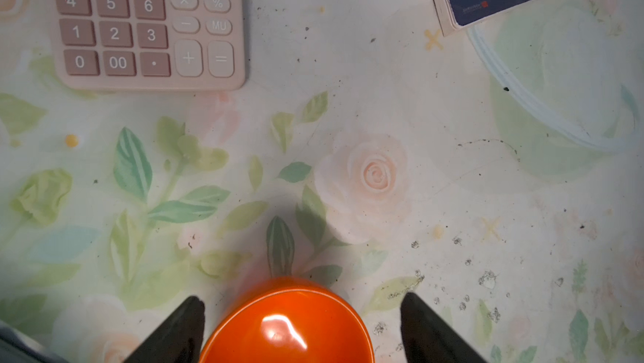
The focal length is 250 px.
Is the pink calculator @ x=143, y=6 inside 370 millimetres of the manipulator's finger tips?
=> Yes.
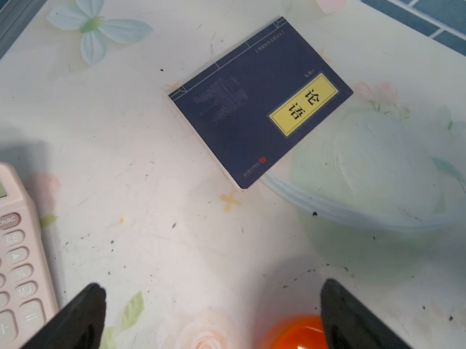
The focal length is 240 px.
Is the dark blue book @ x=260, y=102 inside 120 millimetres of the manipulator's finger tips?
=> No.
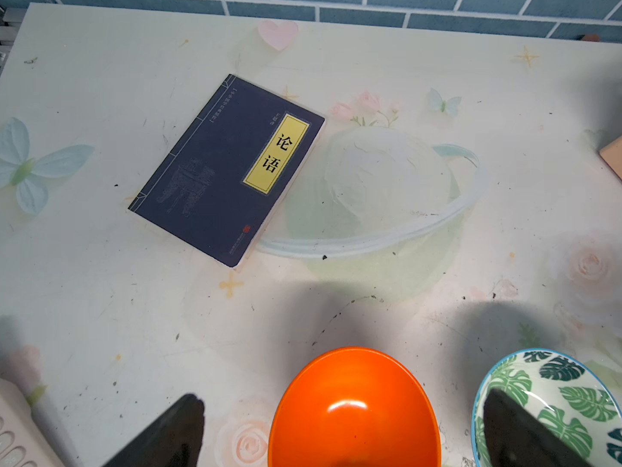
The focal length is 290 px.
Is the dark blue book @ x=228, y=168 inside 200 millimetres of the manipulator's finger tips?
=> No.
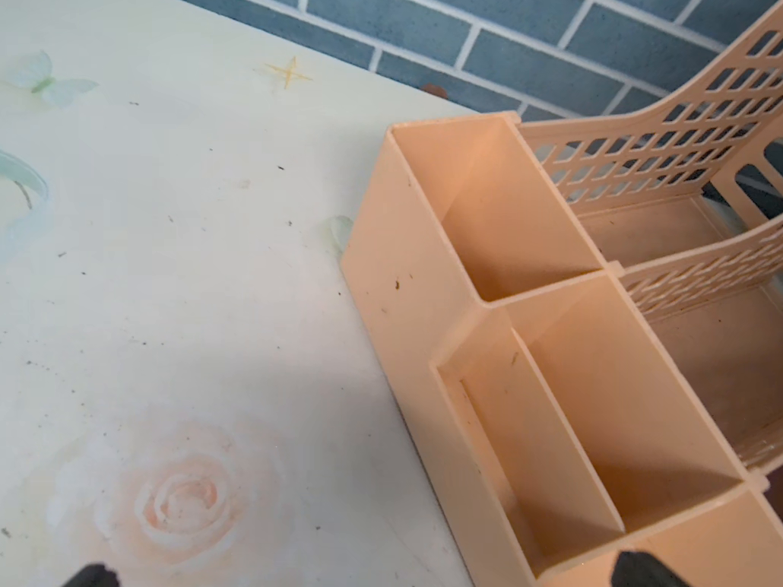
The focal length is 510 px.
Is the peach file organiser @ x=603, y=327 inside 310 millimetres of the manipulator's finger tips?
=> Yes.
